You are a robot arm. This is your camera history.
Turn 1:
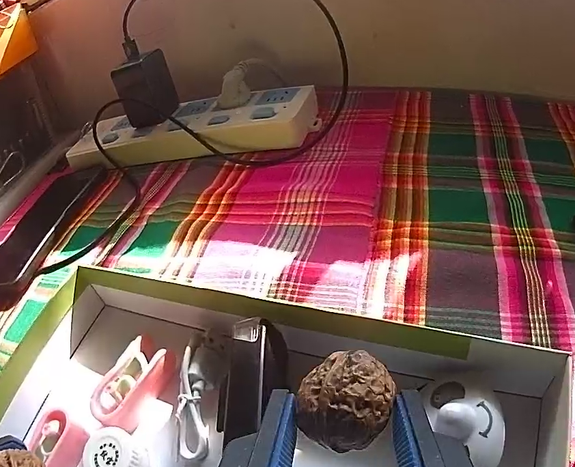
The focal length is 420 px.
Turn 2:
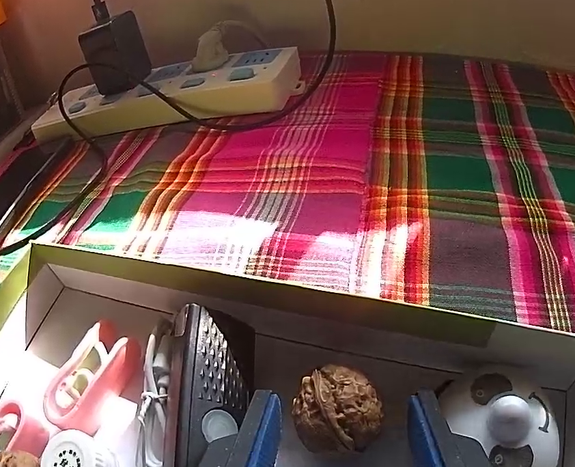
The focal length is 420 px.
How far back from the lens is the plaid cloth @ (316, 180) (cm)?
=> approximately 22.8 cm
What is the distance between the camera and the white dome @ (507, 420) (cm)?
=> approximately 9.4 cm
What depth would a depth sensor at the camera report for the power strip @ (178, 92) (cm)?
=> approximately 30.4 cm
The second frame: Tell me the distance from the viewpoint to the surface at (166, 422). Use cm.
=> approximately 13.0 cm
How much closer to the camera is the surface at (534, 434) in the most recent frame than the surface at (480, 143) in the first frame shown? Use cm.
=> 20.2 cm
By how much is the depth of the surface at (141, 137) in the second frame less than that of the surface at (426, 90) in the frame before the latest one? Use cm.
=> 6.1 cm
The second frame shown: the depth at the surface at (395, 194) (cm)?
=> approximately 21.0 cm
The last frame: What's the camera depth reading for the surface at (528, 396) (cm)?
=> approximately 10.0 cm
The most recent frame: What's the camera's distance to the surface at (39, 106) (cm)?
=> approximately 49.0 cm
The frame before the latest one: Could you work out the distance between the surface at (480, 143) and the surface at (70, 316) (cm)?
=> approximately 30.2 cm
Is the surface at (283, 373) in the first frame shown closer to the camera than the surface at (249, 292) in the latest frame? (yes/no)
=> no
